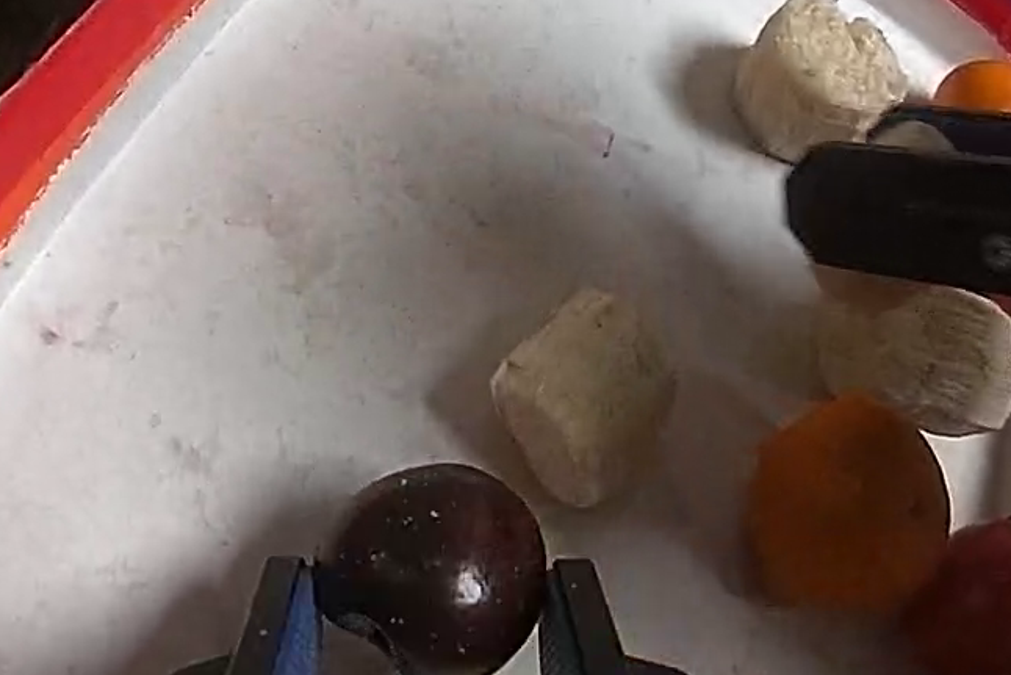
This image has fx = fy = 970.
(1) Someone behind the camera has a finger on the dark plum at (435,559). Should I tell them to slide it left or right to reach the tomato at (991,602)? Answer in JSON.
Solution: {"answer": "right"}
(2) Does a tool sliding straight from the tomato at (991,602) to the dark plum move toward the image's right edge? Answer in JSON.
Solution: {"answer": "no"}
